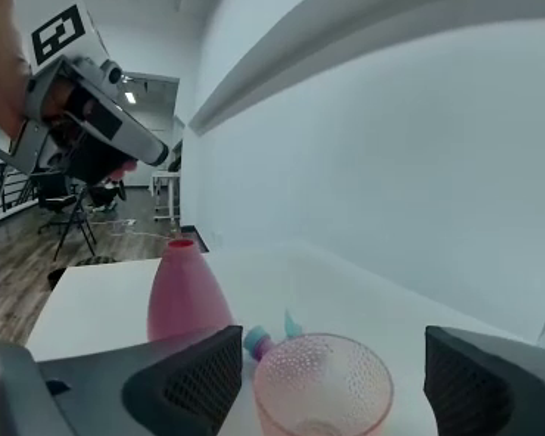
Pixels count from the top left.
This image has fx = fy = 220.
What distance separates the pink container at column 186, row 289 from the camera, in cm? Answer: 16.2
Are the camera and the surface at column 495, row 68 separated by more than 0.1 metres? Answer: Yes
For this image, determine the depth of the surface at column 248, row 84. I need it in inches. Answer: 50.4
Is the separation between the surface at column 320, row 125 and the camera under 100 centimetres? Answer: Yes
